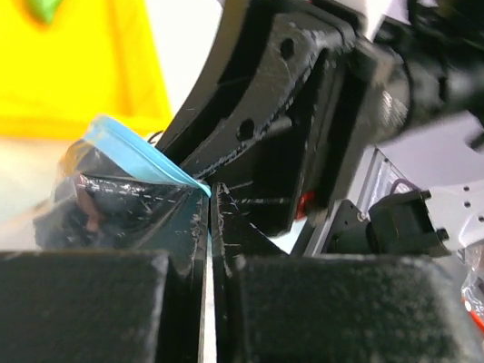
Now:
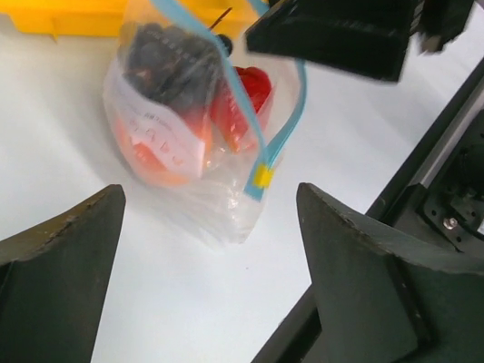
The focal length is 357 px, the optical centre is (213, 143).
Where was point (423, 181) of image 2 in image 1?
hidden
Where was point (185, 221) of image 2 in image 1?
hidden
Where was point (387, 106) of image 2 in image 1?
hidden
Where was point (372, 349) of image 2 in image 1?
on the gripper
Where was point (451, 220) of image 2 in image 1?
hidden
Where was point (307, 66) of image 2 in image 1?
hidden
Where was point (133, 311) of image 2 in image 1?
out of view
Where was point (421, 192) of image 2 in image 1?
hidden
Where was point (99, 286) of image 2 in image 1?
on the gripper
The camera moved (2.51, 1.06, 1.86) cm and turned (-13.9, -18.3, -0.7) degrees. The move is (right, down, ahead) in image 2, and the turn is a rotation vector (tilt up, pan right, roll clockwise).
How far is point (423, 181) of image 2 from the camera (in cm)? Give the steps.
Match in image 1: hidden, so can't triangulate
Depth ~ 40.9 cm
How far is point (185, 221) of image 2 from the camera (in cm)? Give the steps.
Match in image 1: hidden, so can't triangulate
Depth ~ 32.1 cm
